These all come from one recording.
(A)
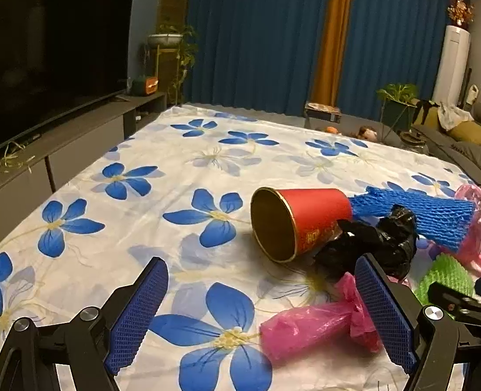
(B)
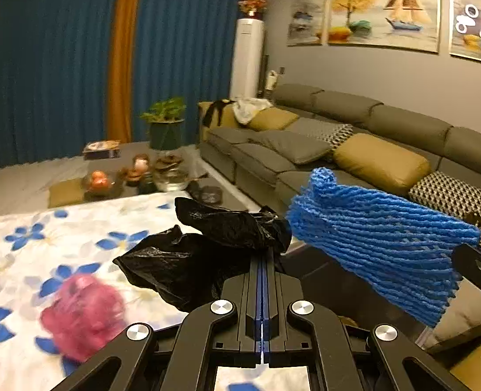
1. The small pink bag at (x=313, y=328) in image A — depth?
It's 15.7 cm away.
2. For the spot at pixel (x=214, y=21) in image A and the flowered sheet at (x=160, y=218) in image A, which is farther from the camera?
the spot at pixel (x=214, y=21) in image A
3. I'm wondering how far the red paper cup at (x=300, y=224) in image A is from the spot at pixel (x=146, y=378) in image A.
It comes to 16.2 cm.
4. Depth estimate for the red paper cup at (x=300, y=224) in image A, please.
20.8 cm.
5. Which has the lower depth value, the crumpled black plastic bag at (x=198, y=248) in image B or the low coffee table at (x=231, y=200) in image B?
The crumpled black plastic bag sits closer.
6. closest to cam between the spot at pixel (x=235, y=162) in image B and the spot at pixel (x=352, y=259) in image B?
Pretty sure it's the spot at pixel (x=352, y=259) in image B.
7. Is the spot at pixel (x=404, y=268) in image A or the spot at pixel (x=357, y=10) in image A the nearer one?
Pretty sure it's the spot at pixel (x=404, y=268) in image A.
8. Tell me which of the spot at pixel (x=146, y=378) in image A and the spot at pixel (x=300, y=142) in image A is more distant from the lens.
I think the spot at pixel (x=300, y=142) in image A.
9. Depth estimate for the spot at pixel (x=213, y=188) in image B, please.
Around 114.9 cm.
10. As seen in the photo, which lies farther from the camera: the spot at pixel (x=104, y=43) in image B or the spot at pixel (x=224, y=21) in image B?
The spot at pixel (x=224, y=21) in image B, I'd say.
